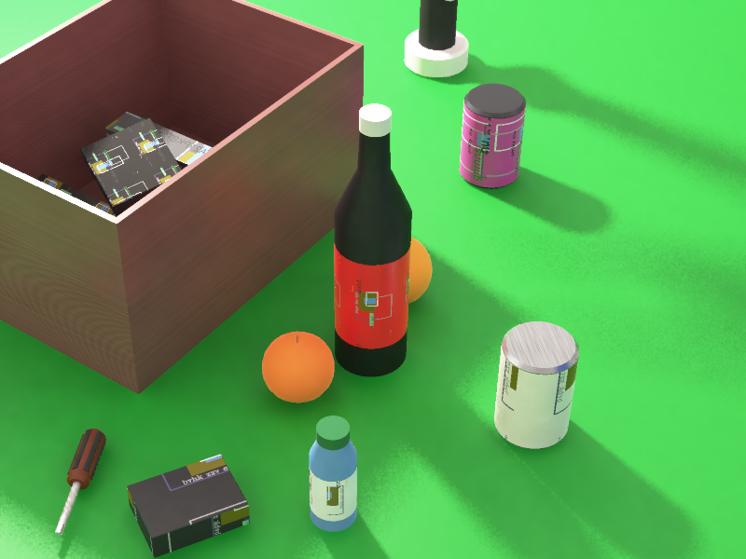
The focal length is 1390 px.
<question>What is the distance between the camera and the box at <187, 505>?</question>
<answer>1.3 meters.</answer>
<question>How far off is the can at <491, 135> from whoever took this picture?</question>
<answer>1.6 meters.</answer>
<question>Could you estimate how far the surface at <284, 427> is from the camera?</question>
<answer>1.4 meters.</answer>
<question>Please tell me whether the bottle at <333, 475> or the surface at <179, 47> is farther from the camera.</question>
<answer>The surface at <179, 47>.</answer>
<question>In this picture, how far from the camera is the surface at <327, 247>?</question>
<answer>1.6 meters.</answer>
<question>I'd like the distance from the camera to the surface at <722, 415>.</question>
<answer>1.4 meters.</answer>
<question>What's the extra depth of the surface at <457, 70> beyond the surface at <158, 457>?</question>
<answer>0.5 meters.</answer>
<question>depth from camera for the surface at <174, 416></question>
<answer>1.4 meters.</answer>
